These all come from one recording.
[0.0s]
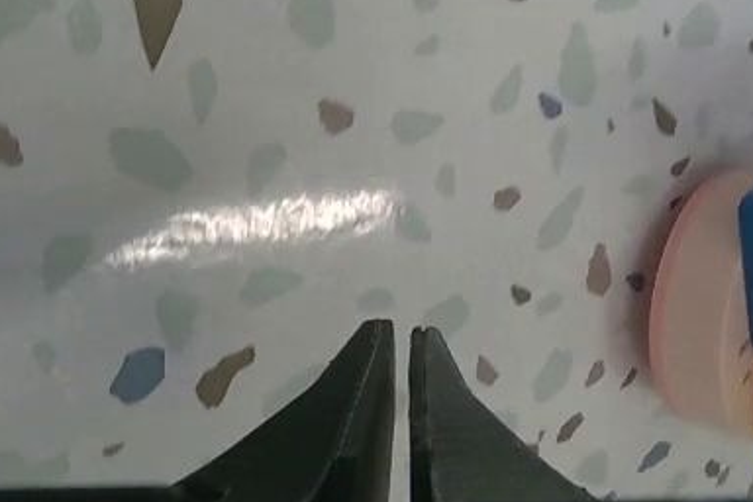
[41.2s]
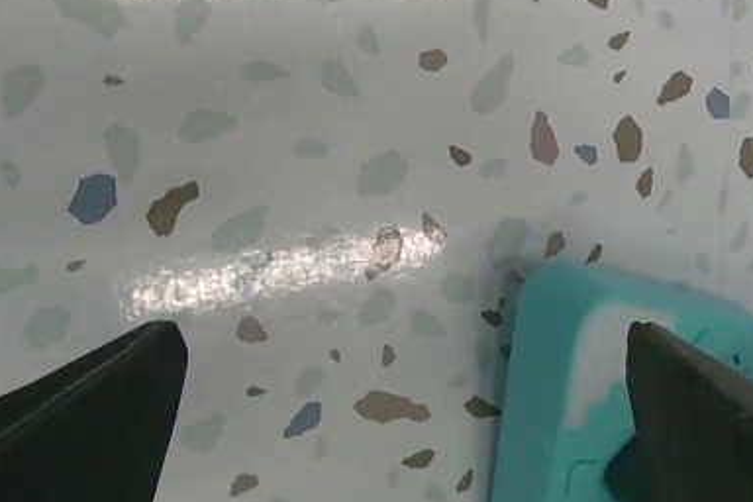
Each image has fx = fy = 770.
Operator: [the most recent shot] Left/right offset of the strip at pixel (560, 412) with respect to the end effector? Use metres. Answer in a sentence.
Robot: In the left-right direction, the strip at pixel (560, 412) is displaced from the claw by 0.048 meters right.
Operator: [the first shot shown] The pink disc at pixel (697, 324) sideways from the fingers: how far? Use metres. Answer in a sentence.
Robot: I need to move sideways to line up with the pink disc at pixel (697, 324), and the move is 0.096 meters right.
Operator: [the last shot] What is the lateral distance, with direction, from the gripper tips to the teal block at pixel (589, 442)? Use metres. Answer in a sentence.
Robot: With respect to the gripper tips, the lateral displacement of the teal block at pixel (589, 442) is 0.060 meters right.
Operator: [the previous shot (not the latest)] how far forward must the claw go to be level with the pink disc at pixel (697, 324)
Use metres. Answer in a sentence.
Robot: Depth-wise, along the approach, the pink disc at pixel (697, 324) lies in front of the fingers by 0.065 meters.
